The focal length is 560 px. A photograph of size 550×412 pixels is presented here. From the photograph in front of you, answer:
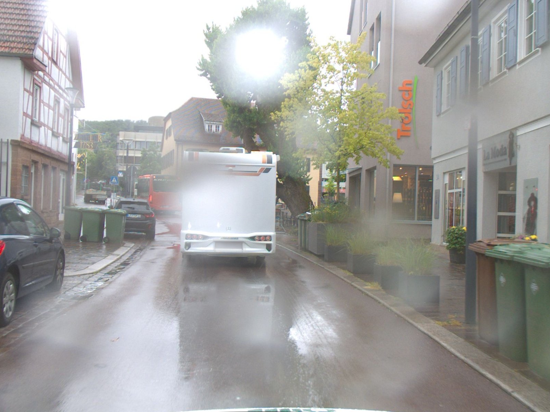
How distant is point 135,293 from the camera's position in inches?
347

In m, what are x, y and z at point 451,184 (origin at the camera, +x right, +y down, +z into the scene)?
(5.48, -0.63, 17.30)

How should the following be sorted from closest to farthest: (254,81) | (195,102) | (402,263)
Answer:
(402,263) → (254,81) → (195,102)

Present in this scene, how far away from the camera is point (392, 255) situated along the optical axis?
9.63m

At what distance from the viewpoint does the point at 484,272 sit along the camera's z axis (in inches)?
246

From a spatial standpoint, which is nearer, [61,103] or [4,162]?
[4,162]

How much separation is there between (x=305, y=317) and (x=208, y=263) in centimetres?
549

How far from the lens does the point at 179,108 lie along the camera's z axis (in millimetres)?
64088

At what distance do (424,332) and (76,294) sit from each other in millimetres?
5449

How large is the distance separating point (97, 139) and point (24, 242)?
21663 millimetres

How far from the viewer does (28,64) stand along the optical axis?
62.5 feet

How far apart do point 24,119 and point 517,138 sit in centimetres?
1545

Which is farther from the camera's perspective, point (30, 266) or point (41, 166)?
point (41, 166)

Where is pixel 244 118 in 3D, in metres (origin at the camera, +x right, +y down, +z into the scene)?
(-1.32, -3.59, 23.73)

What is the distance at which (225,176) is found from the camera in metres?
12.7

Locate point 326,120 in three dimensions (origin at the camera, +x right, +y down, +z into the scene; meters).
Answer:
(1.40, -2.24, 15.27)

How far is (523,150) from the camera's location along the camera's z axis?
38.3 ft

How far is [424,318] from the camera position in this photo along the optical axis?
732 cm

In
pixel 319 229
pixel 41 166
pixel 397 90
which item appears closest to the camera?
pixel 319 229

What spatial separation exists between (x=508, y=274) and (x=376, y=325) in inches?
76.6

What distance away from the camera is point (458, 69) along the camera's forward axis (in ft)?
53.3

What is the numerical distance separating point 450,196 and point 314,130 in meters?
4.86

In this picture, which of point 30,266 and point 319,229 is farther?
point 319,229
